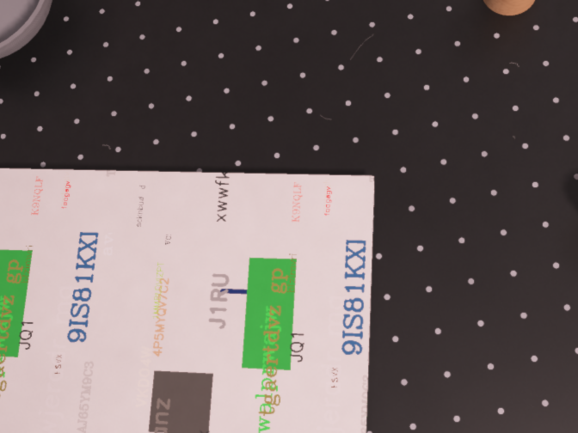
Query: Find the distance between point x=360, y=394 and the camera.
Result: 45.2 cm
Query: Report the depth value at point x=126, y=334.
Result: 47.8 cm
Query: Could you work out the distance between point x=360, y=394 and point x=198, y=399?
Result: 9.6 cm
